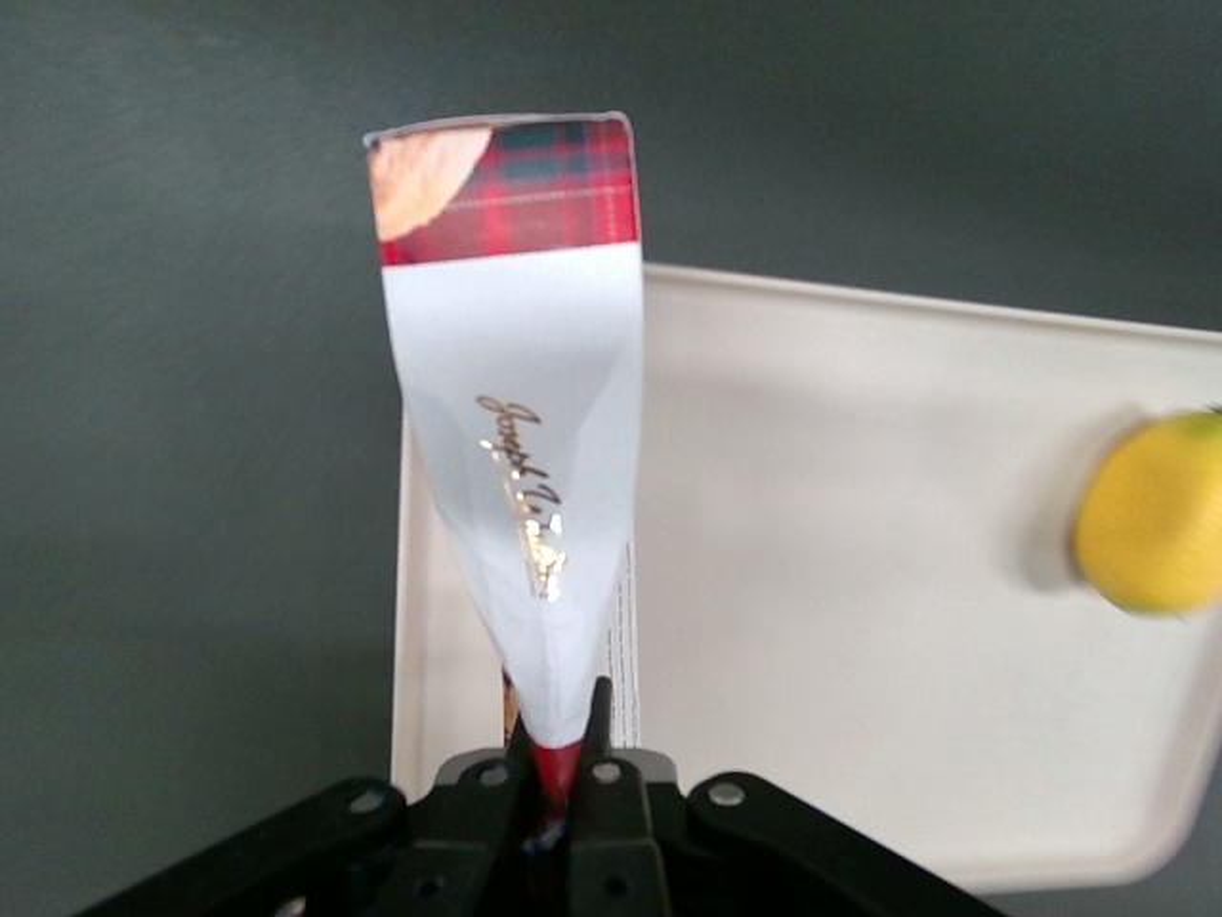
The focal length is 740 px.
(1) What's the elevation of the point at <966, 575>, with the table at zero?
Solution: 0.0 cm
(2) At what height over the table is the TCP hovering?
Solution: 11.8 cm
